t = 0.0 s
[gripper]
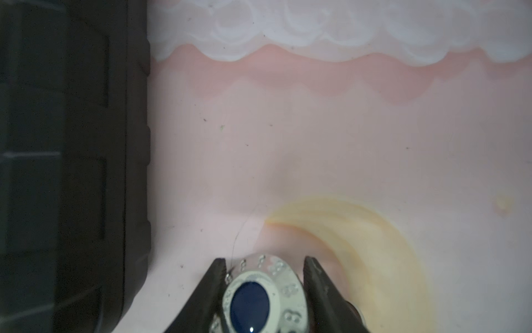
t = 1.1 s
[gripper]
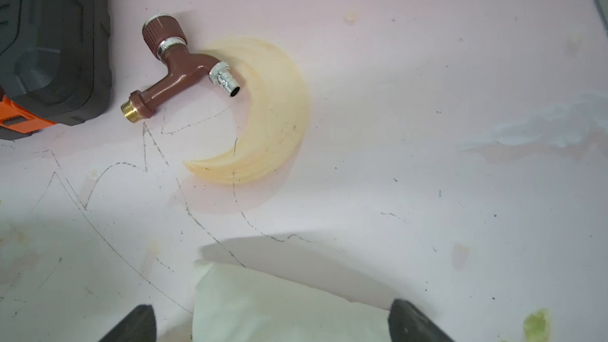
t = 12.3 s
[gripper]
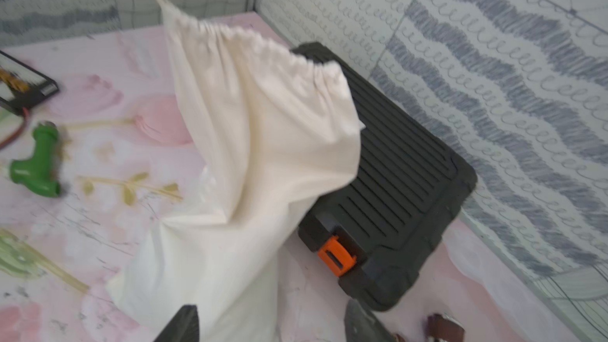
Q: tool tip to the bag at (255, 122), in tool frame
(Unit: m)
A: 0.012 metres left, 0.034 metres up, 0.110 metres forward
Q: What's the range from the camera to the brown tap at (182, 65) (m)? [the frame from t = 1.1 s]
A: 0.262 metres
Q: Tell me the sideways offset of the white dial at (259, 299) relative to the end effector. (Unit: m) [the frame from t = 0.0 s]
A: 0.002 metres left
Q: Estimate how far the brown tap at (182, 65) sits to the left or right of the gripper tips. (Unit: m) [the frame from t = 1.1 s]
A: 0.090 metres left
